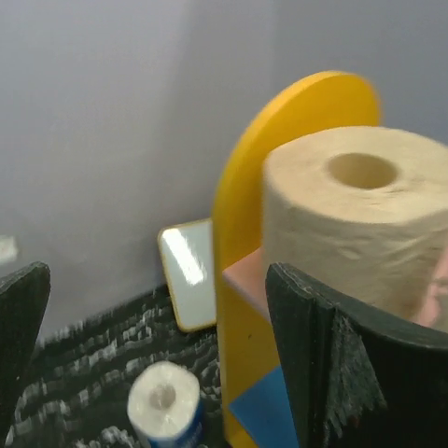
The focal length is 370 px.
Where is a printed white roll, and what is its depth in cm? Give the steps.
Position in the image: (165, 413)
Edge pixels: (128, 404), (201, 404)
Size in the image = 201 - 128 = 73 px
Physical size ~ 10.8 cm
Distance = focal length * physical size / size in the image = 370 * 10.8 / 73 = 54.7 cm
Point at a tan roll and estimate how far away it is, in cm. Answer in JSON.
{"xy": [365, 201], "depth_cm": 20.0}
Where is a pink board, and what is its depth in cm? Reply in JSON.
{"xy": [245, 275], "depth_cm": 31.5}
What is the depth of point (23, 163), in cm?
57.3
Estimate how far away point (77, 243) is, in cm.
69.6
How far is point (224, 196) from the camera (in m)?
0.275
